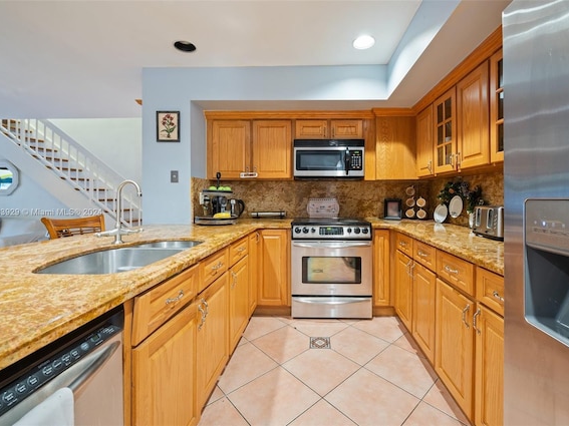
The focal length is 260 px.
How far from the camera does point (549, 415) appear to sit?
0.65 meters

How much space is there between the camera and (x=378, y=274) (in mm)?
2461

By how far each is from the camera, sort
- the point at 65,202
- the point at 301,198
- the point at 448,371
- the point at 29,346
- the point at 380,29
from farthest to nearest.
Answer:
1. the point at 65,202
2. the point at 301,198
3. the point at 380,29
4. the point at 448,371
5. the point at 29,346

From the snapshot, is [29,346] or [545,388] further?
[545,388]

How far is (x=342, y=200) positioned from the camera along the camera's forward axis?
123 inches

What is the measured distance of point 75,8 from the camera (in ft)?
5.89

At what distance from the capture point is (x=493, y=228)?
1.51 m

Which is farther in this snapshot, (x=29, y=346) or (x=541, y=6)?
(x=541, y=6)

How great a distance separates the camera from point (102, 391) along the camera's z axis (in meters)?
0.69

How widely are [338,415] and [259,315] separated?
1.34m

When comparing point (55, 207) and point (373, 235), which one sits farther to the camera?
point (55, 207)

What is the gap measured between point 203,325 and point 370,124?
2.51 m

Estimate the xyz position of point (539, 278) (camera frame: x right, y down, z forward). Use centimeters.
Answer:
(70, 18, 69)

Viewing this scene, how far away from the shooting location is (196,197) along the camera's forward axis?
269 cm

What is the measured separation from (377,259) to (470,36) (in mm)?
1767

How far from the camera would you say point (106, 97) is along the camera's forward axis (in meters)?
3.29

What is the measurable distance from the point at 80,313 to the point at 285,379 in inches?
55.7

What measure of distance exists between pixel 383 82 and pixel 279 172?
4.35ft

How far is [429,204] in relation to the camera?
2964 mm

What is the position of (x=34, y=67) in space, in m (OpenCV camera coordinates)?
(-2.35, -1.37, 2.59)

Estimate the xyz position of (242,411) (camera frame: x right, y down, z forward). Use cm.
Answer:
(-22, 107, 142)

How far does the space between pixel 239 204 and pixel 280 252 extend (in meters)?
0.91

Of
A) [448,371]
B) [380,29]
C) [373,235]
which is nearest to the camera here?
[448,371]
